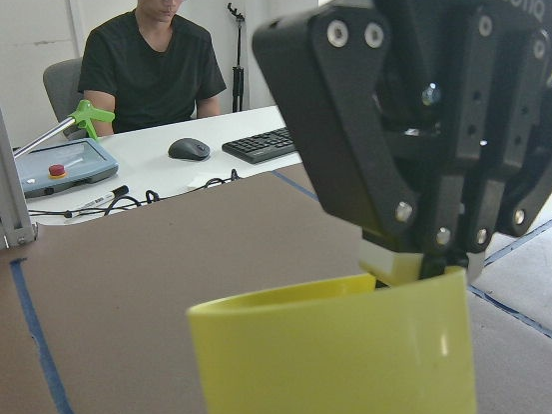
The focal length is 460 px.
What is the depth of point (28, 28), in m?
2.183
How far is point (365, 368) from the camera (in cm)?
11.6
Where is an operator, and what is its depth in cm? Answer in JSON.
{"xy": [149, 48], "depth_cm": 160.8}
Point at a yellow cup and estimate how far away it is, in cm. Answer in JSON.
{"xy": [338, 348], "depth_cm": 11.5}
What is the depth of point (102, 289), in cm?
51.4
